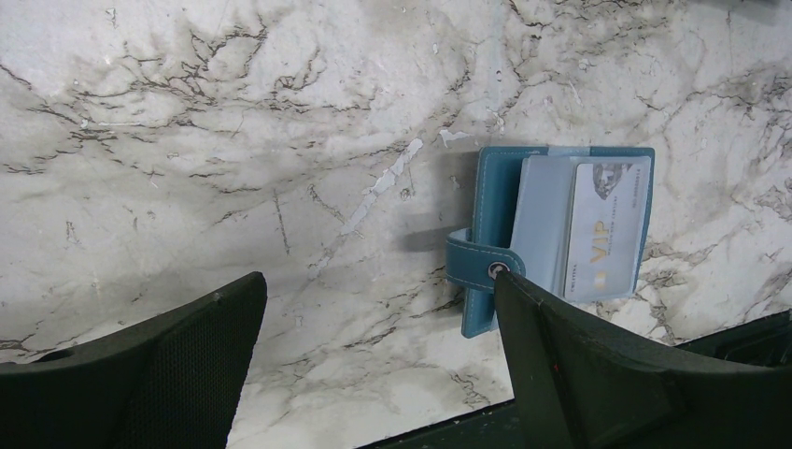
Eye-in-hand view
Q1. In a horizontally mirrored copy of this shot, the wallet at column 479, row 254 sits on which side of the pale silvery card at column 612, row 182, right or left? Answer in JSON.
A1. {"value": "right"}

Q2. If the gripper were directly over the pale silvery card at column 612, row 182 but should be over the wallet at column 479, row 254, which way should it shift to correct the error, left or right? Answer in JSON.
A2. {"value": "left"}

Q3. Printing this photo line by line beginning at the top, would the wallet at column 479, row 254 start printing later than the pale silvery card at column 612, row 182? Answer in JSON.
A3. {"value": "yes"}

